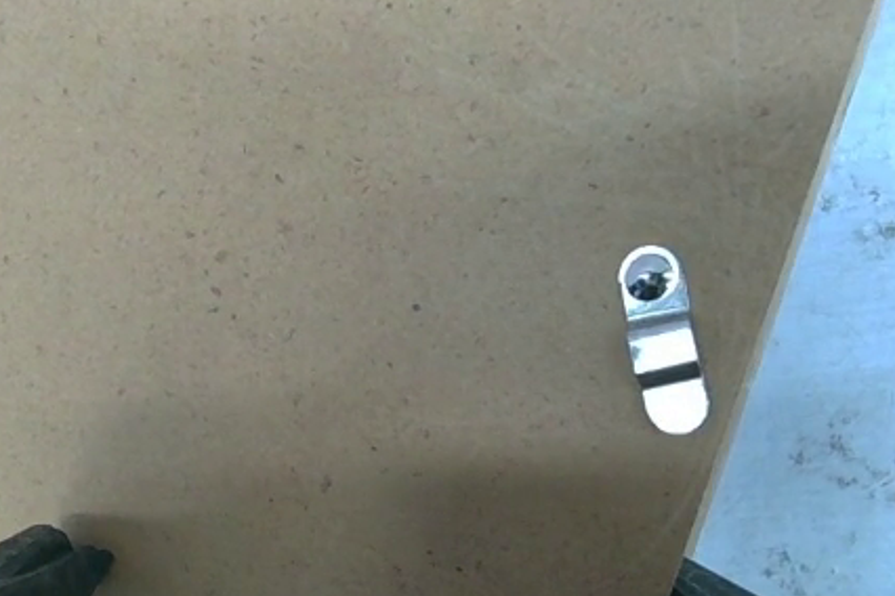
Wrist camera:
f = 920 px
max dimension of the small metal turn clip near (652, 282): 23 millimetres
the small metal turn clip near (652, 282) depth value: 108 millimetres
